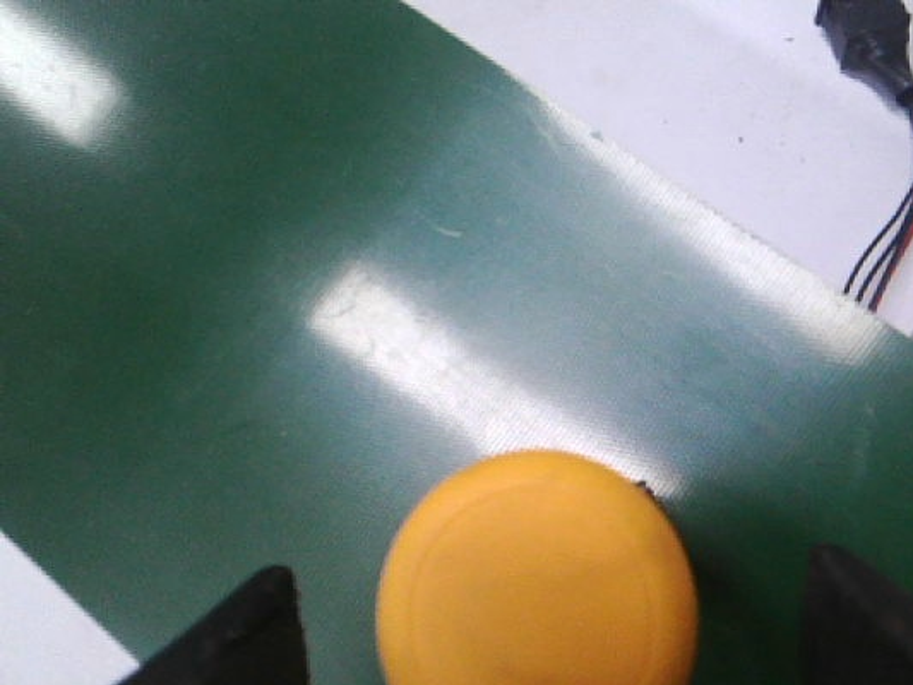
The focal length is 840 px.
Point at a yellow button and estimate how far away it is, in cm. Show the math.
Position in the image: (538, 598)
Edges: (377, 622), (696, 622)
Apparent size = 696 − 377 = 319 px
True size ≈ 4.3 cm
Depth = focal length × true size ÷ apparent size = 840 × 4.3 ÷ 319 = 11.3 cm
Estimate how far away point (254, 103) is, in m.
0.20
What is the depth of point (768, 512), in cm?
16.9
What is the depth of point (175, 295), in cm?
19.1
